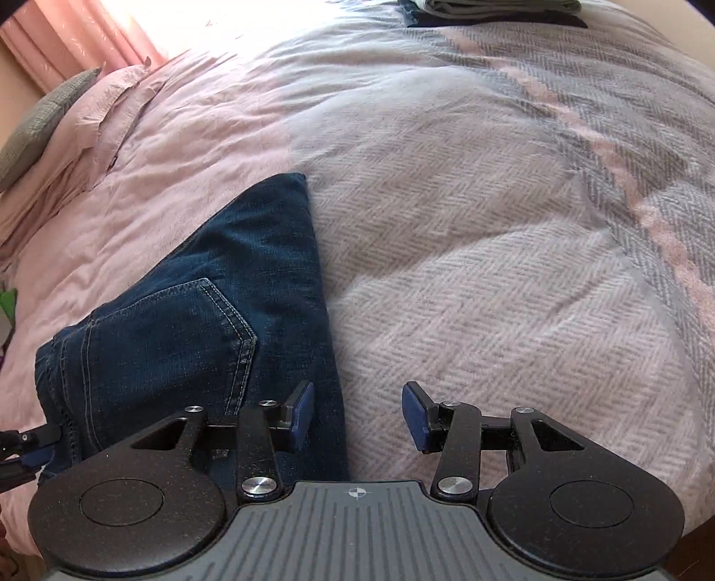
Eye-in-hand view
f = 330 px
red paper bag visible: false
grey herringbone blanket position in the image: (492, 224)
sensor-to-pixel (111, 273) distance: 36.7 cm
